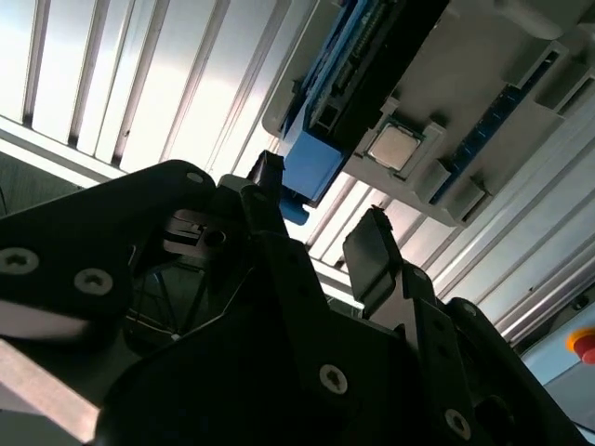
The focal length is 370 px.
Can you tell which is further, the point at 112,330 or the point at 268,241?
the point at 268,241

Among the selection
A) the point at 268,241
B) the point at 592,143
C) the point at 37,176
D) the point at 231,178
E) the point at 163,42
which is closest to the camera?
the point at 268,241

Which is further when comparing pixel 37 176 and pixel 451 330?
pixel 37 176

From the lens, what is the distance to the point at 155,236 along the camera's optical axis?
0.097 metres

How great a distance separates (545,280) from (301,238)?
264 mm

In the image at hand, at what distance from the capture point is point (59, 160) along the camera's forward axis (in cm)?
34.1

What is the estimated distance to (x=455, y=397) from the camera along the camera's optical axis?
73 millimetres

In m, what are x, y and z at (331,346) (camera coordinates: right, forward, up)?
(0.007, 0.070, -0.024)

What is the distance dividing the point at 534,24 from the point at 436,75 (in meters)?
0.142

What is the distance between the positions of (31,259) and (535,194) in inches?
15.19

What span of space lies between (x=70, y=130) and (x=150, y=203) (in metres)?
0.302

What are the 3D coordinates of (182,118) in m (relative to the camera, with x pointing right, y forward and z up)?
(-0.097, 0.317, 0.089)

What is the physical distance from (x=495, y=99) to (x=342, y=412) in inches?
11.87

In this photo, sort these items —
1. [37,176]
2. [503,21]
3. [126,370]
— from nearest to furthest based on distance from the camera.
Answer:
[126,370]
[503,21]
[37,176]

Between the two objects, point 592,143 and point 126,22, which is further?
point 592,143

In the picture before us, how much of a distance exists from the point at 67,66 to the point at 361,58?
0.886 ft

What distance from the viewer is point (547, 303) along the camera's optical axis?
0.404m

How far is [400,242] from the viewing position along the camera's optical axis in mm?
374

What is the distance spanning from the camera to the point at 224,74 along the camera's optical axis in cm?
29.7

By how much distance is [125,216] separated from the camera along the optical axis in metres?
0.081

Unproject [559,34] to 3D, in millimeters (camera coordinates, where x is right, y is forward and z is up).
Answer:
(105, 146, 75)

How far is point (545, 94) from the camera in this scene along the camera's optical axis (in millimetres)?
282

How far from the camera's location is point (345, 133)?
15.8cm
